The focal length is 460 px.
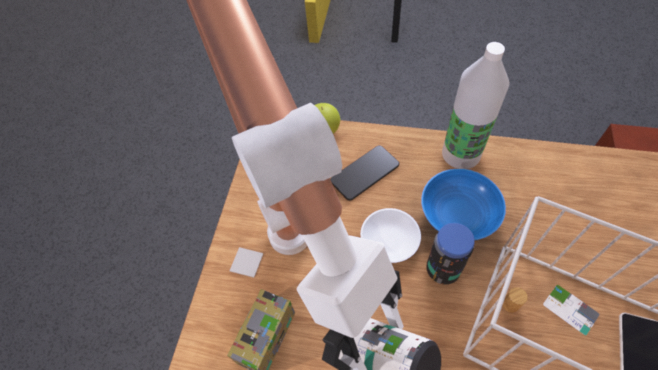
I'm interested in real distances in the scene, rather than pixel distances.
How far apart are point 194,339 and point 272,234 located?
247 millimetres

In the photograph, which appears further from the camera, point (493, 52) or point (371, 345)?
point (493, 52)

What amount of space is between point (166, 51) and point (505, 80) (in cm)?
221.8

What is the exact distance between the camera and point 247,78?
392 mm

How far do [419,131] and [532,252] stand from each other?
0.378 m

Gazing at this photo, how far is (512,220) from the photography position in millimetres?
959

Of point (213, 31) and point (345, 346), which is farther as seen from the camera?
point (345, 346)

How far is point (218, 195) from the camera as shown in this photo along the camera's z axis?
6.747ft

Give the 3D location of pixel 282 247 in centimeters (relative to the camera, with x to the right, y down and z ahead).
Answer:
(-9.4, 12.6, 91.9)

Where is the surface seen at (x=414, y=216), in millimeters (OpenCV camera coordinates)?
(183, 67, 977)

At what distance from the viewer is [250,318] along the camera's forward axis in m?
0.803

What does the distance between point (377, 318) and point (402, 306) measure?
0.052m

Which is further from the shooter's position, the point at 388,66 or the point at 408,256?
the point at 388,66

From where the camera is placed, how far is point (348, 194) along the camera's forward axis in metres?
1.006

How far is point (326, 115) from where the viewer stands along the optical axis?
1.045m

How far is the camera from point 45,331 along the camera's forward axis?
5.815ft

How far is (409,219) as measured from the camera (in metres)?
0.951
